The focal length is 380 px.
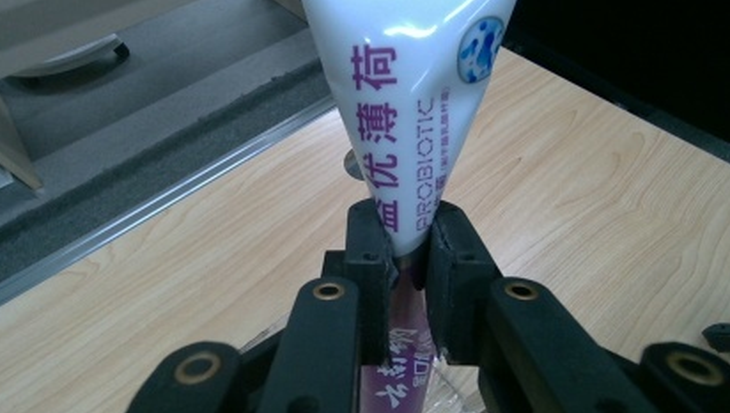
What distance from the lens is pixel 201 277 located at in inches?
12.65

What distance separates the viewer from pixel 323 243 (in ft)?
1.10

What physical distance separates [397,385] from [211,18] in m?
1.94

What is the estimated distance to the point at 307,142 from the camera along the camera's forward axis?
16.08 inches

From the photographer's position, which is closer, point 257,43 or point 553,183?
point 553,183

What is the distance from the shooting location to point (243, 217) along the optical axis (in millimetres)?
356

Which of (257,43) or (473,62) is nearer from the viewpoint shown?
(473,62)

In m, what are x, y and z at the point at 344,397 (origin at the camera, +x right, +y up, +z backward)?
(-0.003, -0.025, -0.049)

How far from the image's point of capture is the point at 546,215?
1.130 ft

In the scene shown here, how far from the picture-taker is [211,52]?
152.8 centimetres

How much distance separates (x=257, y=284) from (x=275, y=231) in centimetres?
5.2

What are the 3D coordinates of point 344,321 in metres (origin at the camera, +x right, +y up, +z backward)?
(-0.003, -0.019, -0.064)

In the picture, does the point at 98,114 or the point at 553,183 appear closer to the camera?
the point at 553,183

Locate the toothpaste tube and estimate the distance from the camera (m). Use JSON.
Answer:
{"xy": [411, 110], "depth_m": 0.073}

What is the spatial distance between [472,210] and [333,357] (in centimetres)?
31.3

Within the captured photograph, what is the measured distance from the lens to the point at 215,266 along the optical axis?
12.87 inches

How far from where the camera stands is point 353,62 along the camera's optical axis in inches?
2.75

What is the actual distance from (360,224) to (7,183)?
4.806 feet
